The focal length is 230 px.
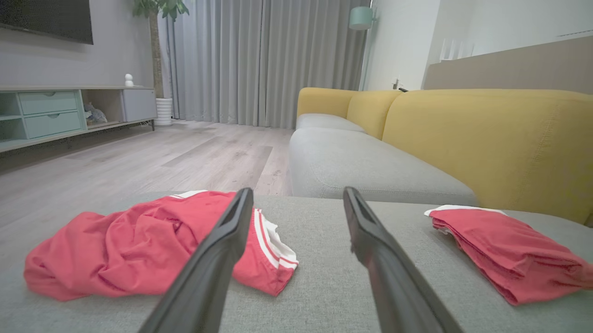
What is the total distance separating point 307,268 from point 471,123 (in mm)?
911

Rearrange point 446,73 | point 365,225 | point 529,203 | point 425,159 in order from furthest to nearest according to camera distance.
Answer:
point 446,73
point 425,159
point 529,203
point 365,225

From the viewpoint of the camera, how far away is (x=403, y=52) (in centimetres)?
210.5

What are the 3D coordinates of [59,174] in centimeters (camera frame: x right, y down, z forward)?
(-146.3, -1.5, 133.4)

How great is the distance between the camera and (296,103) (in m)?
3.631

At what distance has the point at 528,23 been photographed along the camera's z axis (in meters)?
1.154

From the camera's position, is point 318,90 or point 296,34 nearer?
point 318,90

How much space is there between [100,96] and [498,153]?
2.989 metres

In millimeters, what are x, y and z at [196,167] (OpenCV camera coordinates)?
(-732, -66, 1658)

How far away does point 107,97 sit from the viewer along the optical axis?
6.950 feet

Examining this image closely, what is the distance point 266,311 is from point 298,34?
3.806 meters

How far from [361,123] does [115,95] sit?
2377mm

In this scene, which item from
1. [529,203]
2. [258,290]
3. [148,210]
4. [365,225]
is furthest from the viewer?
[529,203]

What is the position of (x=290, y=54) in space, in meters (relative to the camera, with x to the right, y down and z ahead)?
(-0.093, -1.843, 3.395)

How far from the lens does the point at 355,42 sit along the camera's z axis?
10.979ft

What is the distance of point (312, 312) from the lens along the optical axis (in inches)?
8.64

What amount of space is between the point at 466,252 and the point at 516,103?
2.256 ft

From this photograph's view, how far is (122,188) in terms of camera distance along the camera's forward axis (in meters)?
1.249

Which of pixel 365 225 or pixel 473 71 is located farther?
pixel 473 71

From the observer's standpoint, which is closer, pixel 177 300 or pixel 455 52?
pixel 177 300

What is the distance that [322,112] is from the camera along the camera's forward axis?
2.877 metres

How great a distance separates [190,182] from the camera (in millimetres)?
1397

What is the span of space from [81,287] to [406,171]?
0.823 metres
